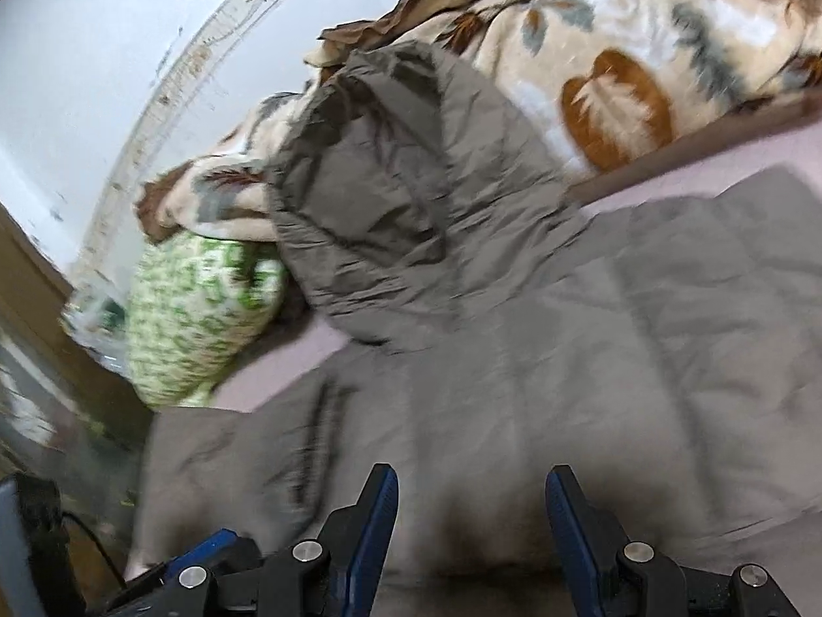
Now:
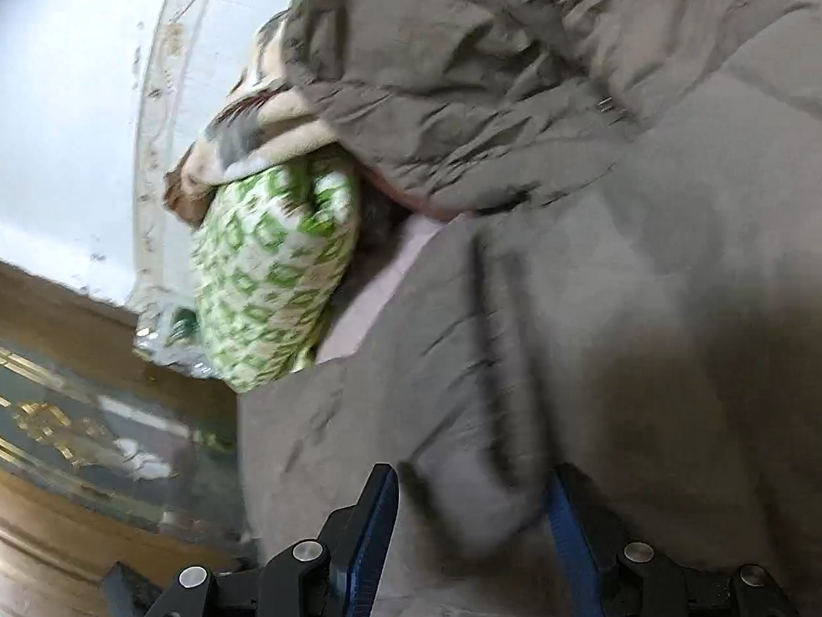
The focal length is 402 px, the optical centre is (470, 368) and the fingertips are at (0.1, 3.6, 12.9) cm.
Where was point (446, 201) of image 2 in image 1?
[339, 323]
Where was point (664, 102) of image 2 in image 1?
[477, 312]
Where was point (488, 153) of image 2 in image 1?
[373, 302]
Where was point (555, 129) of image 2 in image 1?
[417, 302]
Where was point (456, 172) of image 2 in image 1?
[351, 307]
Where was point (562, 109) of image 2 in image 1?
[431, 284]
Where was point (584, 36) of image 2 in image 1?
[456, 244]
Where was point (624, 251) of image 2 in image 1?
[400, 405]
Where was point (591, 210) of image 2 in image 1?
[401, 375]
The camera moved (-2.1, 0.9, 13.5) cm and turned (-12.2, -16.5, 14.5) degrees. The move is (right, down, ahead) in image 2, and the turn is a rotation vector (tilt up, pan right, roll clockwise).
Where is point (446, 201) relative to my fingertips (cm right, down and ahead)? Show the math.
In image 1: (339, 323)
Lens distortion: too large to triangulate
Depth: about 26.3 cm
Right of the camera: about -1.6 cm
Down from the camera: about -11.7 cm
Offset = (right, down, depth) - fingertips = (-1.6, -11.7, 26.3) - (0.1, 3.6, 12.9) = (-1.7, -15.3, 13.4) cm
Would closing now pinch that exact spot? no
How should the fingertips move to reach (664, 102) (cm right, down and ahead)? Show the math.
In image 1: (477, 312)
Lens distortion: too large to triangulate
Depth: about 14.1 cm
Right of the camera: about 9.1 cm
Down from the camera: about -12.4 cm
Offset = (right, down, depth) - fingertips = (9.1, -12.4, 14.1) - (0.1, 3.6, 12.9) = (9.0, -16.0, 1.2) cm
Would closing now pinch that exact spot? no
